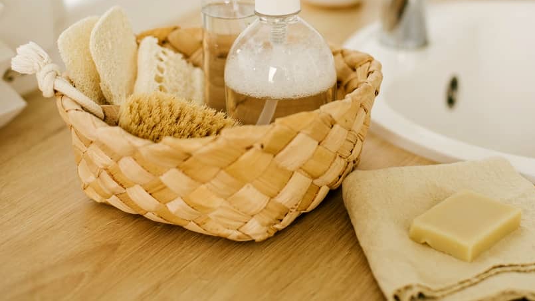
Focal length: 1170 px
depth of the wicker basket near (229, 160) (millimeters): 763
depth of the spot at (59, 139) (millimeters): 971
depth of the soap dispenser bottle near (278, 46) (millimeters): 825
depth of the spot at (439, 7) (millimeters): 1287
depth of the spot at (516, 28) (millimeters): 1297
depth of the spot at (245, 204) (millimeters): 783
